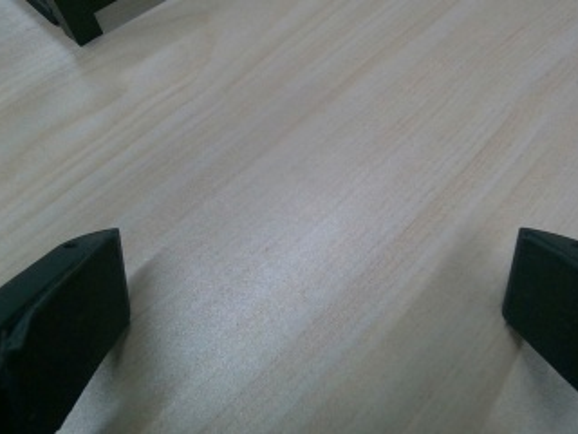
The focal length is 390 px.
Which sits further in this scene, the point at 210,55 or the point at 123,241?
the point at 210,55

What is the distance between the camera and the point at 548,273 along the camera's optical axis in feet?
0.25

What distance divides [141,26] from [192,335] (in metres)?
0.12

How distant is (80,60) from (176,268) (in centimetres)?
8.9

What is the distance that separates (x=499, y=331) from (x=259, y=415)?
63 mm

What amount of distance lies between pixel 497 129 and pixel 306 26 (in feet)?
0.26

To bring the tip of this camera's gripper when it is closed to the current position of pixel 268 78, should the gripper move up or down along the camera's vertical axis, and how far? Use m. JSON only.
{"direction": "up", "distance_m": 0.056}

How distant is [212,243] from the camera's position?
10.9cm

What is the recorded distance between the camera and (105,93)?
132mm

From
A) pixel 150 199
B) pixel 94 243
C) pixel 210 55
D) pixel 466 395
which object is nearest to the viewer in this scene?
pixel 94 243

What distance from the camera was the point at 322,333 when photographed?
99mm

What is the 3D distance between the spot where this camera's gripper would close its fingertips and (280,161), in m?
0.03

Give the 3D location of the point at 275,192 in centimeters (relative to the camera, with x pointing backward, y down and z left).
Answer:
(-11.7, -0.7, 0.4)

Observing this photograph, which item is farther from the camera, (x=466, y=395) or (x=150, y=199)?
(x=150, y=199)

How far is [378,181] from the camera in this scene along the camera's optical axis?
4.69 inches

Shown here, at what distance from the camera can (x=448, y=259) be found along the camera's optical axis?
10.9cm

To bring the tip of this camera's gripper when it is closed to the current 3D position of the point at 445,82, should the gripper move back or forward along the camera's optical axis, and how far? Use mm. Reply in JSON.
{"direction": "forward", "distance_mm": 23}

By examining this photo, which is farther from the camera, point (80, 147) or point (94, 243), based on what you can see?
point (80, 147)

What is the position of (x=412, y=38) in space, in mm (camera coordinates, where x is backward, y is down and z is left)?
(-146, -66, -46)

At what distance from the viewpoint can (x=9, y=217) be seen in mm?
111

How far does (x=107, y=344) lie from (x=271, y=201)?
5.8 centimetres

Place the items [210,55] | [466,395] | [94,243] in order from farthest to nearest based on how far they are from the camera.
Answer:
[210,55] → [466,395] → [94,243]

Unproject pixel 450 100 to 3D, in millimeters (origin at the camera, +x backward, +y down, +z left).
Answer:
(-134, -39, -54)

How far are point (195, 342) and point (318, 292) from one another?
0.03m

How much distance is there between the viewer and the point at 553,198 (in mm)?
118

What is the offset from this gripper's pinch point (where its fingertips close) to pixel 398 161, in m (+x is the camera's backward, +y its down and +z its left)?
(-0.009, -0.025, -0.028)

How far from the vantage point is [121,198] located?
11.5cm
